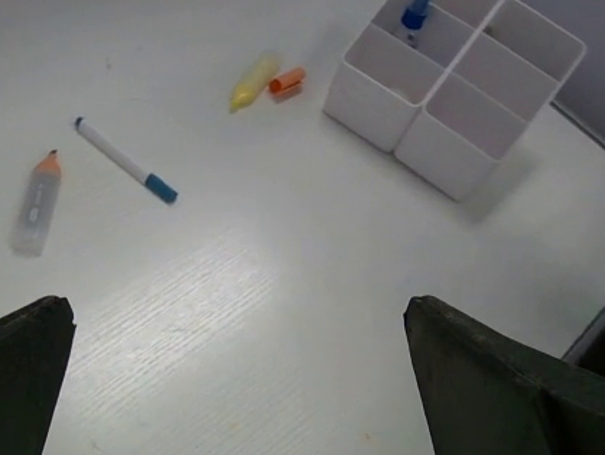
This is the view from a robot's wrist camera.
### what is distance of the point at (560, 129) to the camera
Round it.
around 72 cm

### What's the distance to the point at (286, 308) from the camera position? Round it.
around 48 cm

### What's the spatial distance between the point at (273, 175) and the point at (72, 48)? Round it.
around 25 cm

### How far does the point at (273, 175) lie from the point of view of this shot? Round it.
around 55 cm

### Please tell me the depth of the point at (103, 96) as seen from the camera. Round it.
around 55 cm

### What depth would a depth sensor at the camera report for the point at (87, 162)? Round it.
around 50 cm

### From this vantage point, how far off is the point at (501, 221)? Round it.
around 60 cm

